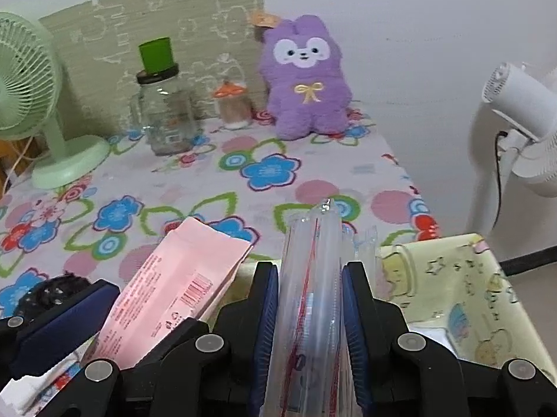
Would the purple plush toy have to move leftward in the image to sit directly above or below the green desk fan?
yes
With x increasing to the right across the image, is the x-coordinate of the green desk fan less than that of the purple plush toy?
yes
